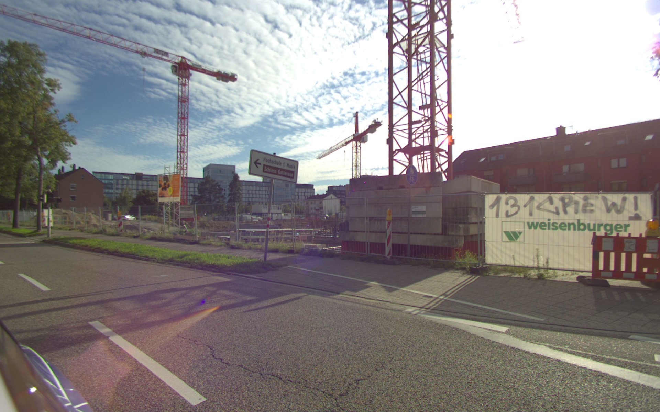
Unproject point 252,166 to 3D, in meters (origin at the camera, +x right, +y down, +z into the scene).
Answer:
(-2.04, -1.06, 9.62)

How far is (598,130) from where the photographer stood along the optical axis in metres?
49.1

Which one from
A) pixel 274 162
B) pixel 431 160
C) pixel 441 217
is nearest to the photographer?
pixel 274 162

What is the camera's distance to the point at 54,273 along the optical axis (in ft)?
29.9

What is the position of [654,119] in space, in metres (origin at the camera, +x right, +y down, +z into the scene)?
(42.52, -10.74, 44.26)

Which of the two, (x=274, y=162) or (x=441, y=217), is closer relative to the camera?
(x=274, y=162)

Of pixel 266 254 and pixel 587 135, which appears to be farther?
pixel 587 135

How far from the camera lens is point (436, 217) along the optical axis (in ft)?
37.6

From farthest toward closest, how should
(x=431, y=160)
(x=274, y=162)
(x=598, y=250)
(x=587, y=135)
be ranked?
(x=587, y=135) > (x=431, y=160) > (x=274, y=162) > (x=598, y=250)

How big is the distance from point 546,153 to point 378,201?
48.1 meters

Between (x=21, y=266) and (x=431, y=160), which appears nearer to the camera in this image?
(x=21, y=266)

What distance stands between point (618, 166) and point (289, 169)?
49335mm

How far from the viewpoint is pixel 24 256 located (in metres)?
13.5

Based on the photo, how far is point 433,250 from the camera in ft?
43.4

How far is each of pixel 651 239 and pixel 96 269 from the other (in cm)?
1385

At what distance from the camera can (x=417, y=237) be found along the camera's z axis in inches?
464

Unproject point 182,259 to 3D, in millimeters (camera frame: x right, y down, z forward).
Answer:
(-4736, 1748, 11365)

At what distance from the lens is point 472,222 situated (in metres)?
11.5

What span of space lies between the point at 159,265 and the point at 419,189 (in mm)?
9003

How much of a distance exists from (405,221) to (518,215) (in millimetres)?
4283

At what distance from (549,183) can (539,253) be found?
49058 millimetres

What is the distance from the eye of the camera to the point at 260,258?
38.6 ft

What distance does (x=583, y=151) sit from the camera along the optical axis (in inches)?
1820
